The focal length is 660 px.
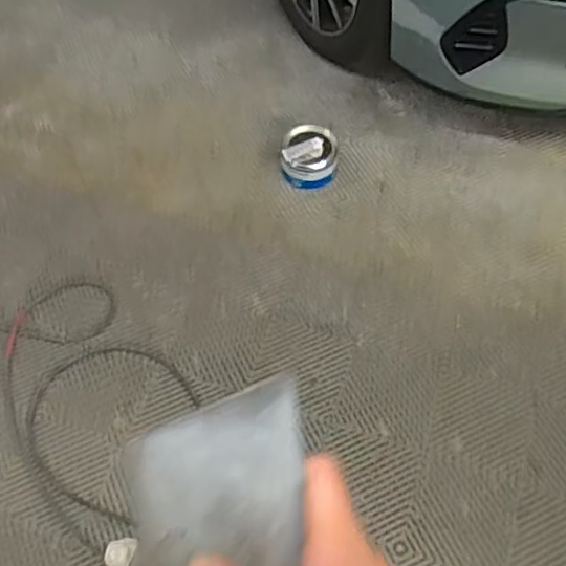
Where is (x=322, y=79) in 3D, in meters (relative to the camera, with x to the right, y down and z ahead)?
(0.113, -0.588, 1.922)

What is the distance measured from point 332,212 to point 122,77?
797 mm

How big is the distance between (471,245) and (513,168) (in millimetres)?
276

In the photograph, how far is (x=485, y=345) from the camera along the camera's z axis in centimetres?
154.4

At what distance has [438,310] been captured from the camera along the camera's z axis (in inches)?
62.68

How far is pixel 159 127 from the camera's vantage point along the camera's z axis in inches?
74.00

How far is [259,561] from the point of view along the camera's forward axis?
26.4 cm

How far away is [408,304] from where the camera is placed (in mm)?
1604

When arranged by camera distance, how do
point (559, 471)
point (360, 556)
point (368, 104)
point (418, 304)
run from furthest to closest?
point (368, 104) → point (418, 304) → point (559, 471) → point (360, 556)

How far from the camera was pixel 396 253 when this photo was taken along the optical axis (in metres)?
1.683

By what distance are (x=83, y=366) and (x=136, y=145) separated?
65.3 centimetres

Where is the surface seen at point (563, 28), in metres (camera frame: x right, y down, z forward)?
(0.590, -0.535, 1.409)

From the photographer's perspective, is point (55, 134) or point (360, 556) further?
point (55, 134)

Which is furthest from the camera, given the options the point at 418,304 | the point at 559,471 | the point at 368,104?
the point at 368,104

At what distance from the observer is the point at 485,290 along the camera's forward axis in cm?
160.8

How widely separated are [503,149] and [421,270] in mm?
448

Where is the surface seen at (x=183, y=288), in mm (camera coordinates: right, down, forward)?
(-247, 14, 1651)

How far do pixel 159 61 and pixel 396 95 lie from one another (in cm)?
72.6

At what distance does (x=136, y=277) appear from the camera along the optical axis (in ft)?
5.445

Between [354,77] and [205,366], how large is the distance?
966mm

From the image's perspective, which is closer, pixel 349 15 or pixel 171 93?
pixel 349 15

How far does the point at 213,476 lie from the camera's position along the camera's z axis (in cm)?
26.7

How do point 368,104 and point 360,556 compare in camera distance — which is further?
point 368,104
